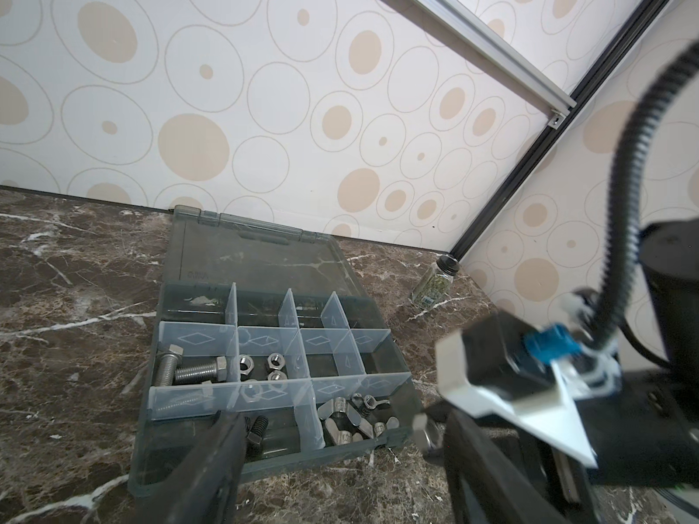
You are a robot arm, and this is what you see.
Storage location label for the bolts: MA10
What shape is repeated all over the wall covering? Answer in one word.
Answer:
Circles
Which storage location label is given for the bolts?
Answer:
The bolts' storage location label is MA10.
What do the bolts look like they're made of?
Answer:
They look like they're made of silvery metal.
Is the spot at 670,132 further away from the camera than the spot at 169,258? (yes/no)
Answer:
yes
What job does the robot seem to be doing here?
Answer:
It seems to be sorting or picking small hardware parts from a compartment box.
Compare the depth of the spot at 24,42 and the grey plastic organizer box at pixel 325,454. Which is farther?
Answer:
the spot at 24,42
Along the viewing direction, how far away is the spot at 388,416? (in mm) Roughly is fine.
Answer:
382 mm
